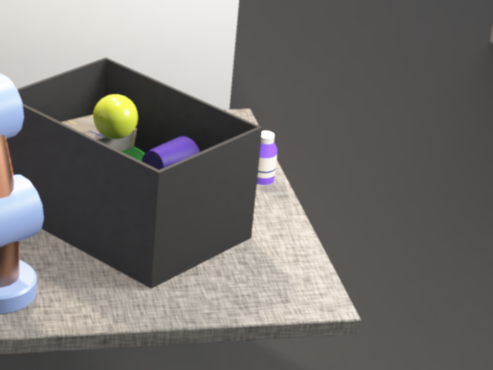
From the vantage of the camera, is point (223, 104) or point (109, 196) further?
point (223, 104)

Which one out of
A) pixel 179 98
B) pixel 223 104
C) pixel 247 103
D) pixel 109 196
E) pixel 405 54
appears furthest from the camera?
pixel 405 54

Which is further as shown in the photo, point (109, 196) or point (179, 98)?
point (179, 98)

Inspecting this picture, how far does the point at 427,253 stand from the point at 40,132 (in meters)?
1.683

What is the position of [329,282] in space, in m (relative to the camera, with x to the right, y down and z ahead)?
(0.142, 0.167, 2.822)

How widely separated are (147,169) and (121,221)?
0.426 feet

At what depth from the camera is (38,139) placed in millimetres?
2827

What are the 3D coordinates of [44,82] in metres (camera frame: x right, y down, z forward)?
(-0.360, -0.183, 2.926)

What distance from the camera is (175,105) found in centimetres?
295.0

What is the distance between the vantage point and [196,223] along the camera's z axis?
2786 mm

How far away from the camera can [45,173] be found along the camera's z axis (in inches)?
111.92

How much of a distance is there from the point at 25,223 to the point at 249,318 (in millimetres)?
399

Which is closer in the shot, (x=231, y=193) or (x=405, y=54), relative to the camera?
(x=231, y=193)

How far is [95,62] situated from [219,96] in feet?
2.124

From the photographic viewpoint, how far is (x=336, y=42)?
5.462 m

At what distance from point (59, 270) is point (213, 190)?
11.55 inches

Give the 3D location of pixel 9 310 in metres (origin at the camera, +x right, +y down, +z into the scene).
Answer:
(-0.381, 0.201, 2.644)

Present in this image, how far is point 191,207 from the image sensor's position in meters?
2.757

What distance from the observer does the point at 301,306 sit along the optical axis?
9.008 ft

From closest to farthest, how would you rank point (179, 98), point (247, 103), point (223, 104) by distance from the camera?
point (179, 98), point (223, 104), point (247, 103)

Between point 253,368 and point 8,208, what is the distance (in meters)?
1.260

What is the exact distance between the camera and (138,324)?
104.54 inches

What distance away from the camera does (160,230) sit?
2.713 meters
